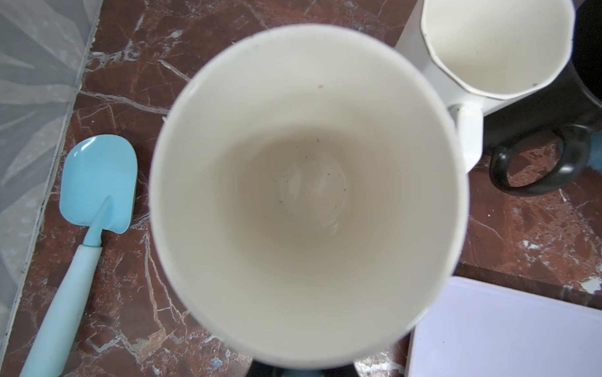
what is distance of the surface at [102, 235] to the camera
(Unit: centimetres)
Depth: 22.1 centimetres.
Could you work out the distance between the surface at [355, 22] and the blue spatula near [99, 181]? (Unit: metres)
Looks like 0.302 metres.
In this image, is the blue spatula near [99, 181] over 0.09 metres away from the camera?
yes
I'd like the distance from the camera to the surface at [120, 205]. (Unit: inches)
The depth is 8.5 inches.
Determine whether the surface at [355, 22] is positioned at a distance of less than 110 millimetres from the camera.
no
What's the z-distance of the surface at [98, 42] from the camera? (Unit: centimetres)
24.5 centimetres from the camera.
